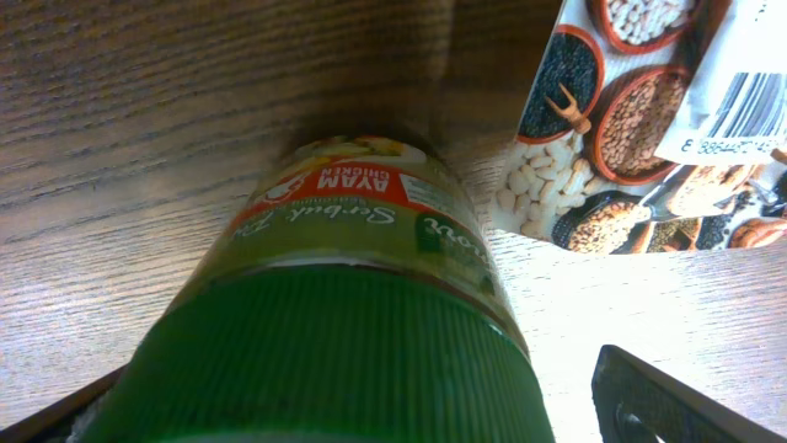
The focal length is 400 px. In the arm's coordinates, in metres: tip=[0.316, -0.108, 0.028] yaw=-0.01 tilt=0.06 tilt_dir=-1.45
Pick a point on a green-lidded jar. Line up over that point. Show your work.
Green-lidded jar: pixel (335, 336)
Going straight down, the gripper lands at: (389, 271)
Error right in the image ≈ -0.006 m
Error up in the image ≈ 0.044 m, ignoring height (the point only appears below the landing spot because of the viewpoint)
Image right, in the arm's axes = (cos(yaw), sin(yaw)) = (cos(-0.01), sin(-0.01)) = (1.000, -0.010)
Image up, in the arm's axes = (-sin(yaw), cos(yaw)) = (0.010, 1.000)
Move = error right × image right + error up × image up = -0.006 × (1.000, -0.010) + 0.044 × (0.010, 1.000) = (-0.006, 0.044) m
Goal = tip + move = (0.316, -0.108) + (-0.006, 0.044) = (0.310, -0.064) m
Distance to move = √((-0.006)² + 0.044²) = 0.044 m
Lined up before the move (within 0.02 m)? 0.044 ≥ 0.02, so no
